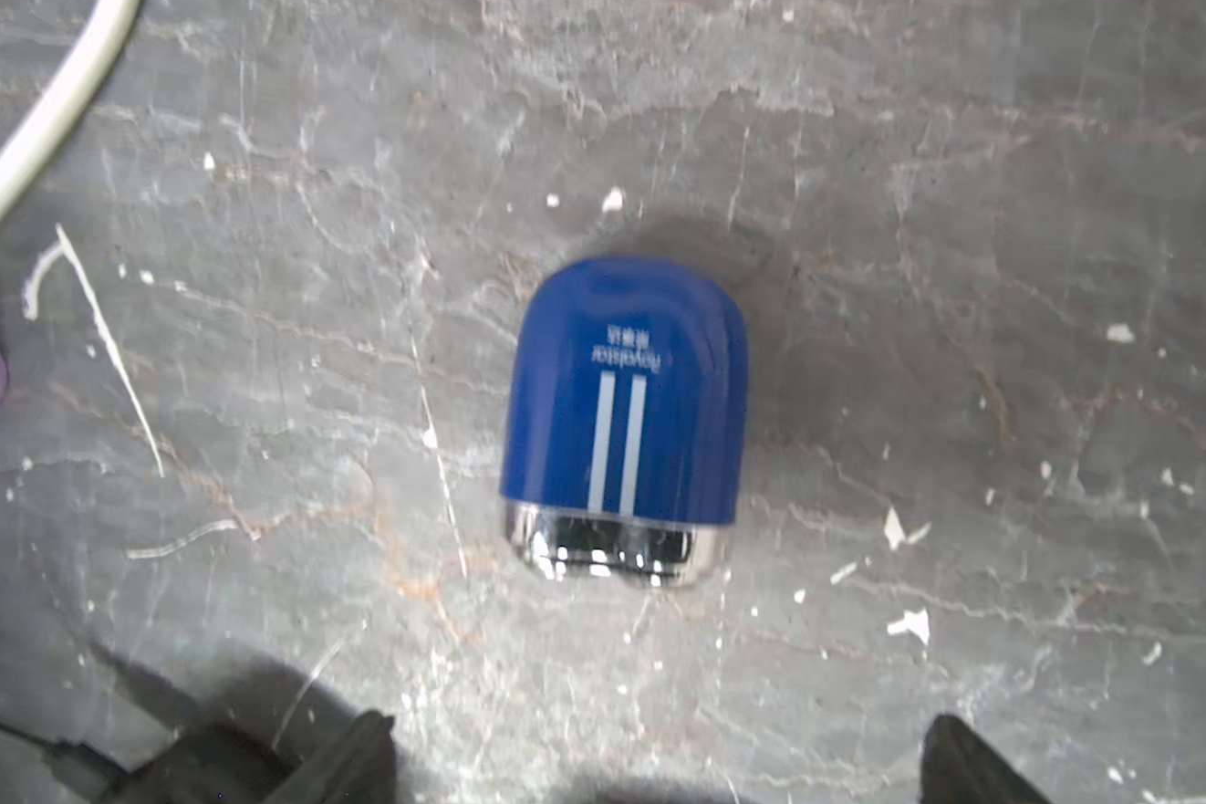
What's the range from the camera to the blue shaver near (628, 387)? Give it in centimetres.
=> The depth of the blue shaver near (628, 387) is 13.3 centimetres.
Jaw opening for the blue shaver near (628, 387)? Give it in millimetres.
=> The width across the blue shaver near (628, 387) works out to 54 millimetres.
